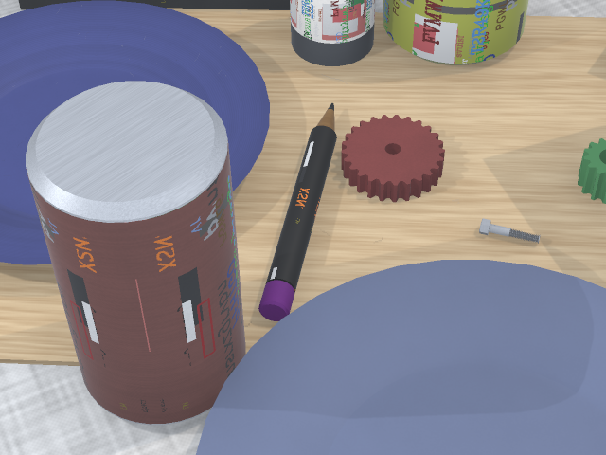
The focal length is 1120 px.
The real-world width of the can is close to 6.3 cm.
The gear seen at <392, 157> is approximately 4.7 cm in width.
The physical width of the marker comes out to 1.3 cm.
The can and the bolt differ in depth, and the closer of them is the can.
The marker lies at roughly 48.6 cm from the camera.
